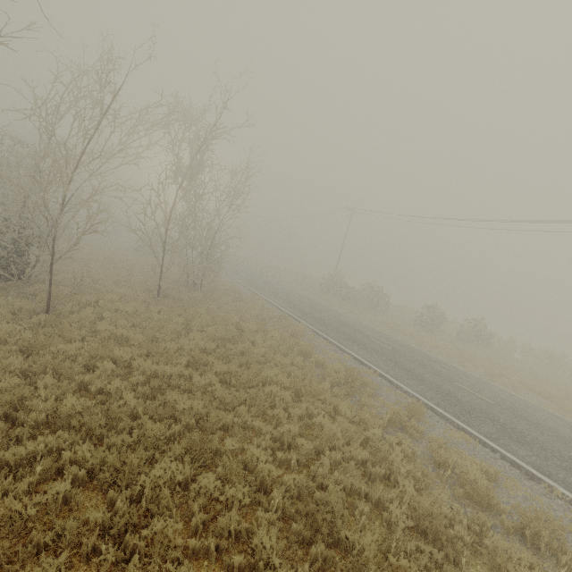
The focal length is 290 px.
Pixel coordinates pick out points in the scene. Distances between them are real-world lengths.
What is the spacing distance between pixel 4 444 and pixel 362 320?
24.7 meters

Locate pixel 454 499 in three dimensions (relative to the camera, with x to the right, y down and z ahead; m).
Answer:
(3.88, 4.91, 6.59)

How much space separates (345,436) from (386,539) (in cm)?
274

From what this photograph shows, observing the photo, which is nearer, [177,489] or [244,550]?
[244,550]

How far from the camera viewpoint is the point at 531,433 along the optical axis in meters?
10.3

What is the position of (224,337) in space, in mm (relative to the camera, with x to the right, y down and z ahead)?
(-2771, 2326, 12945)

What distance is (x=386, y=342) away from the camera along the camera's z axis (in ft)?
61.7

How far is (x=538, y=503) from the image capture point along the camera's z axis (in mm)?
7047

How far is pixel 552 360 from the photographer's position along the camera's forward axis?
23.5 metres

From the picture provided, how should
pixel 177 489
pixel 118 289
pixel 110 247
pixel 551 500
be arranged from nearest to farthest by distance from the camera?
pixel 177 489 → pixel 551 500 → pixel 118 289 → pixel 110 247

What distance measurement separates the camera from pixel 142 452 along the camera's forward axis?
564cm

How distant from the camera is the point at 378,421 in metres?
8.59

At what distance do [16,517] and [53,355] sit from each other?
18.0 feet

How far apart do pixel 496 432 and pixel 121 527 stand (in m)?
11.3

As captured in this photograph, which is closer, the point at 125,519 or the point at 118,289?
the point at 125,519

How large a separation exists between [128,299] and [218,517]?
13198 millimetres

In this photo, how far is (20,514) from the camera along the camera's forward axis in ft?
13.8

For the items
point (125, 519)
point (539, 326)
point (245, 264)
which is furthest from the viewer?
point (539, 326)

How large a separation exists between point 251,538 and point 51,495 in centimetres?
312

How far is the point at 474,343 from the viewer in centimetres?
2672

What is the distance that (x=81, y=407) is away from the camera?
608 cm

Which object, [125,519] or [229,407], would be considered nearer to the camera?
[125,519]
